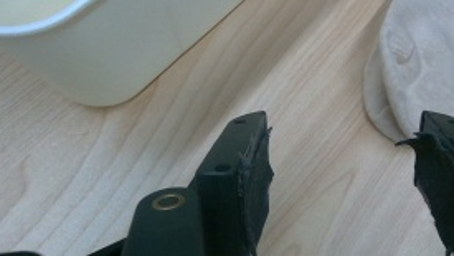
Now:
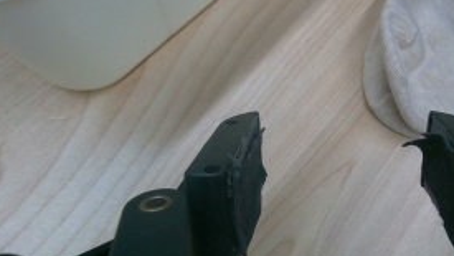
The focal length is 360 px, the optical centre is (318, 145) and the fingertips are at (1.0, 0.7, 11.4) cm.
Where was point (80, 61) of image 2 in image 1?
[100, 81]
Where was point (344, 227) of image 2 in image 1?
[347, 232]
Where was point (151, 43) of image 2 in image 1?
[163, 62]
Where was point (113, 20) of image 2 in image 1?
[131, 43]
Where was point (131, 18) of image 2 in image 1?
[147, 40]
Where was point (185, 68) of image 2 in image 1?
[196, 84]
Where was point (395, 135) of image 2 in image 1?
[394, 145]
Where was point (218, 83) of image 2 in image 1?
[227, 97]
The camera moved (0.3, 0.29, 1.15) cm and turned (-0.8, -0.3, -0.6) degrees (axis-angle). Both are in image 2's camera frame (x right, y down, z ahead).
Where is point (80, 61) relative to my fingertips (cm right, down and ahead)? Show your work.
Match in image 1: (100, 81)
Lens distortion: small
With the camera's turn undone = (100, 81) rotated by (0.8, 0.3, 0.6) degrees = (103, 74)
Parallax in x = 103 - 80 = 23 px
Pixels from centre = 103 - 318 = -215 px
Depth = (focal length × move right - pixels from centre × move ahead) / parallax = (360 × 0.3 - (-215) × 1.15) / 23 = (108 - (-247.25)) / 23 = 355.25 / 23 = 15.4 cm
Right of the camera = (x - centre x) × depth / focal length = (80 - 318) × 15.4 / 360 = -10.2 cm
Down from the camera = (y - centre y) × depth / focal length = (61 - 145) × 15.4 / 360 = -3.6 cm
Offset = (right, down, depth) - fingertips = (-10.2, -3.6, 15.4) - (1.0, 0.7, 11.4) = (-11.2, -4.3, 4.0) cm
Between the fingers? no
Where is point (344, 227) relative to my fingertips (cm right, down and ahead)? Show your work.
Match in image 1: (347, 232)
Lens distortion: small
With the camera's turn undone = (347, 232) rotated by (0.8, 0.3, 0.6) degrees = (348, 227)
Parallax in x = 348 - 344 = 4 px, too small to triangulate
Estimated depth ≈ 17.4 cm
Right of the camera = (x - centre x) × depth / focal length = (344 - 318) × 17.4 / 360 = 1.3 cm
Down from the camera = (y - centre y) × depth / focal length = (227 - 145) × 17.4 / 360 = 4.0 cm
Offset = (right, down, depth) - fingertips = (1.3, 4.0, 17.4) - (1.0, 0.7, 11.4) = (0.3, 3.3, 6.0) cm
Between the fingers? no
